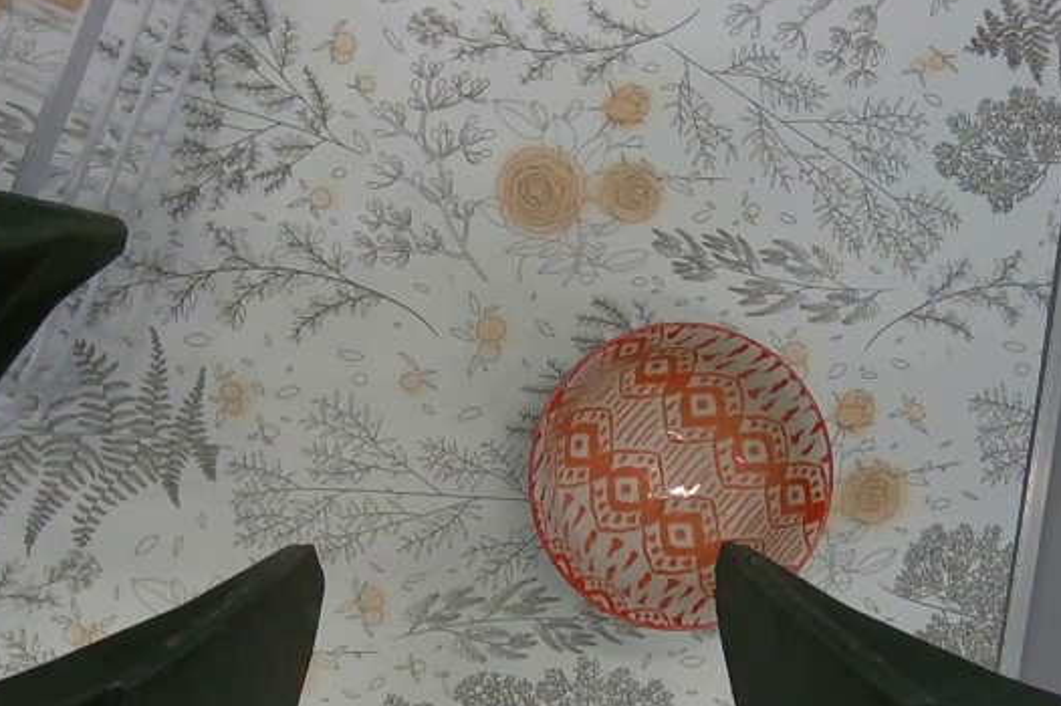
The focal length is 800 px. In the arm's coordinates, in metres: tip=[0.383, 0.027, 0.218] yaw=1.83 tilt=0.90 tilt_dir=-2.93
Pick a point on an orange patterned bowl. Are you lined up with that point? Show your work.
Orange patterned bowl: at (680, 442)
Spot straight below the gripper: (495, 515)
Gap right in the image ≈ 0.081 m
Gap up in the image ≈ 0.032 m
Image right, in the arm's axes = (cos(yaw), sin(yaw)) = (cos(1.83), sin(1.83)) = (-0.256, 0.967)
Image up, in the arm's axes = (-sin(yaw), cos(yaw)) = (-0.967, -0.256)
Move = gap right × image right + gap up × image up = 0.081 × (-0.256, 0.967) + 0.032 × (-0.967, -0.256) = (-0.052, 0.070) m
Goal = tip + move = (0.383, 0.027) + (-0.052, 0.070) = (0.331, 0.097) m
Length of the move = √((-0.052)² + 0.070²) = 0.087 m
Lined up (within 0.02 m)? 0.087 ≥ 0.02, so no
